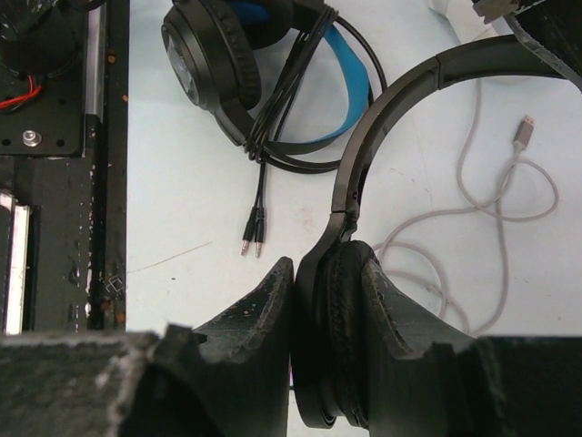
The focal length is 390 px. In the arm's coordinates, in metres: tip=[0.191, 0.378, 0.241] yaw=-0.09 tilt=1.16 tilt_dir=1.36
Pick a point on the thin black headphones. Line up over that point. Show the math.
Thin black headphones: pixel (329, 346)
Where the gripper would land: (326, 266)
Error right in the image ~ -0.004 m
Error up in the image ~ -0.029 m
Image right, in the arm's axes = (cos(yaw), sin(yaw)) = (cos(-0.09), sin(-0.09)) = (0.996, -0.090)
Image up, in the arm's axes = (-sin(yaw), cos(yaw)) = (0.090, 0.996)
Move = error right * image right + error up * image up = -0.004 * (0.996, -0.090) + (-0.029) * (0.090, 0.996) = (-0.007, -0.029) m
New position = tip + move = (0.191, 0.378) + (-0.007, -0.029) = (0.184, 0.349) m
Length of the move = sqrt((-0.007)**2 + (-0.029)**2) = 0.030 m
Lined up already (within 0.02 m)? 0.030 >= 0.02, so no
